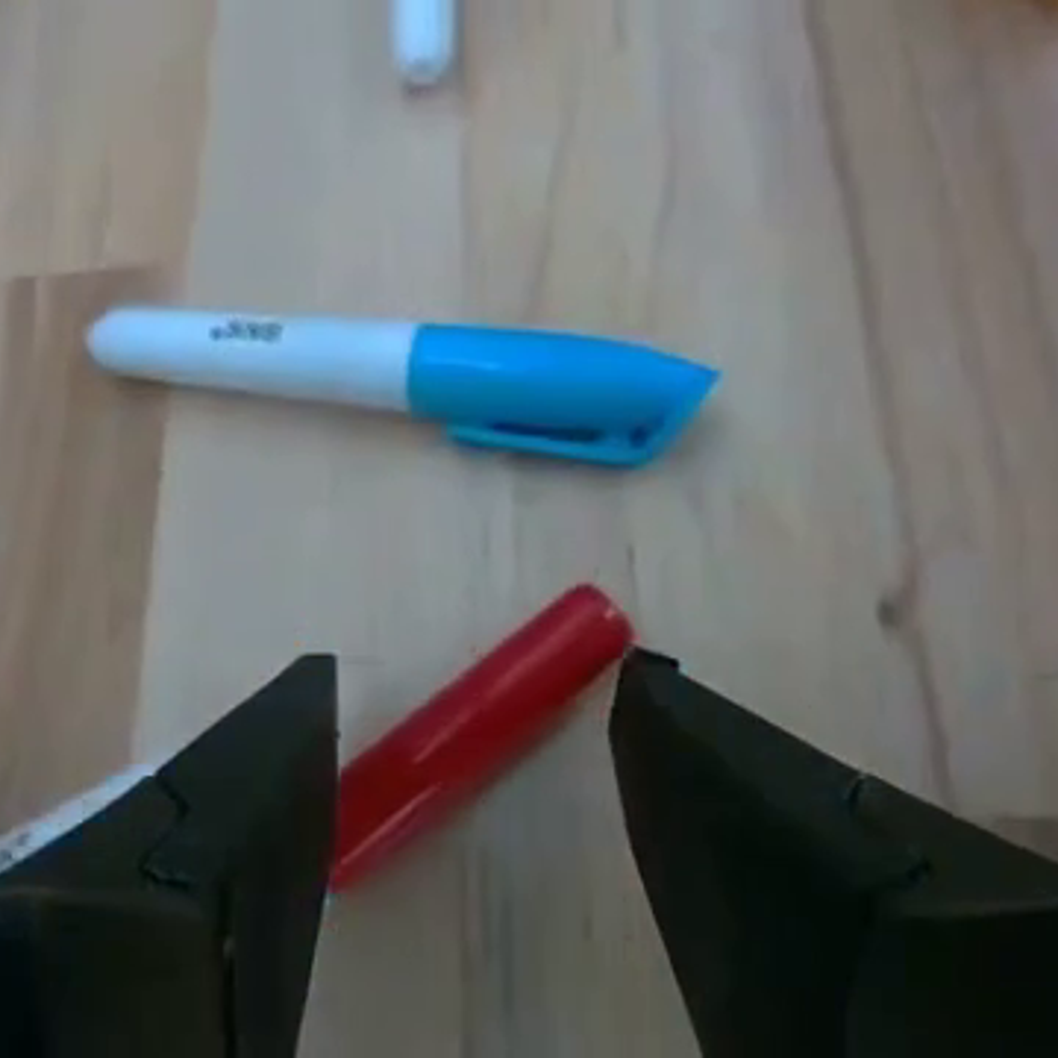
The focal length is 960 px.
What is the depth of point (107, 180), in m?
0.16
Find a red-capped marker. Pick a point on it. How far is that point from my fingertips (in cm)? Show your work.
Where the fingertips would meet: pixel (482, 704), depth ≈ 11.0 cm
Red-capped marker: pixel (477, 718), depth ≈ 11.4 cm
Forward = object depth - fingertip depth = 11.4 - 11.0 = 0.4 cm
Right of the fingertips ≈ 0.0 cm
Down from the fingertips ≈ 0.3 cm
Total distance = sqrt(forward^2 + right^2 + down^2) = sqrt(0.4^2 + 0.0^2 + 0.3^2) = 0.5 cm
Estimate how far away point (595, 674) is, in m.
0.12
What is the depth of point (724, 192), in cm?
13.7
